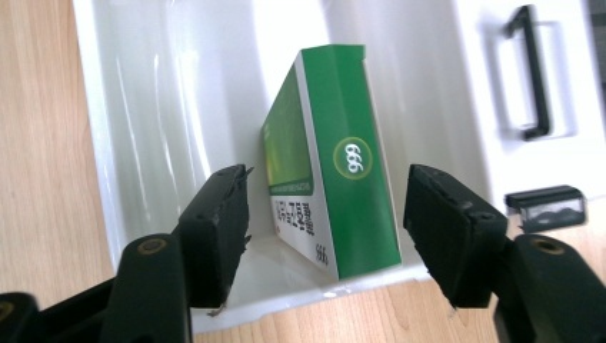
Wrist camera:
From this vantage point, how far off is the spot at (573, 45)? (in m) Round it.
0.29 m
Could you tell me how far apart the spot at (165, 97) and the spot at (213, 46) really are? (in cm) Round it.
6 cm
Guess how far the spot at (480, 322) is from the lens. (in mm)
284 mm
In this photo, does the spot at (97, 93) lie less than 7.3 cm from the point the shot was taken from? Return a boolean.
false
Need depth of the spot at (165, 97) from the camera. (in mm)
247 mm
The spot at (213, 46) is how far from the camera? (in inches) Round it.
10 in
